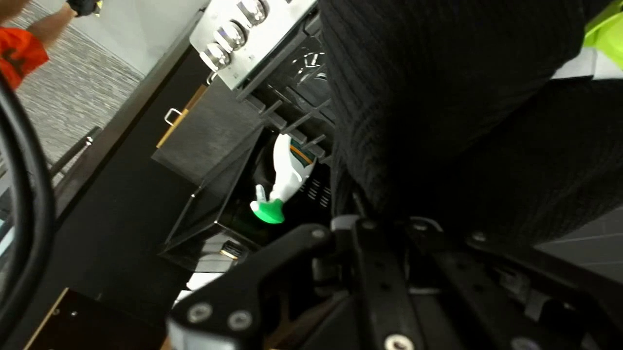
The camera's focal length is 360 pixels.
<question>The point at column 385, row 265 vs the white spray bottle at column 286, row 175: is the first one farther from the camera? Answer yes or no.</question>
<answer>No.</answer>
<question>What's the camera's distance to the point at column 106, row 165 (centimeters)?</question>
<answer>112.0</answer>
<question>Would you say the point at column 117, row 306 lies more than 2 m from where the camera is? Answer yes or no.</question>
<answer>No.</answer>
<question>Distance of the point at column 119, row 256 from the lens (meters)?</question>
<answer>1.075</answer>
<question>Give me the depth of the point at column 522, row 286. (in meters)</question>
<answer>0.108</answer>
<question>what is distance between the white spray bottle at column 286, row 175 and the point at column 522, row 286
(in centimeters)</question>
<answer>71.4</answer>
